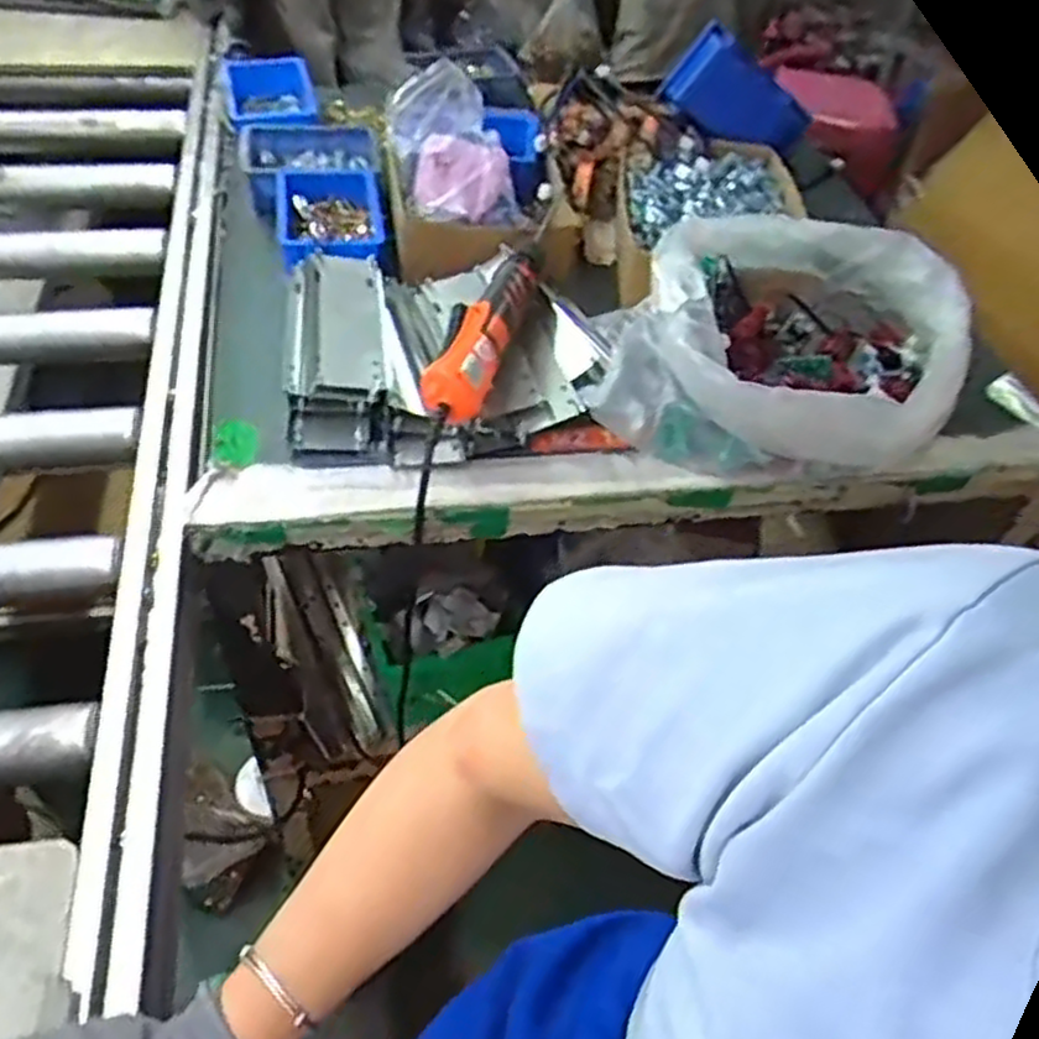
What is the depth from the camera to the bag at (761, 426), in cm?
77.4
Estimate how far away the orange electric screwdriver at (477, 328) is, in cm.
72.4
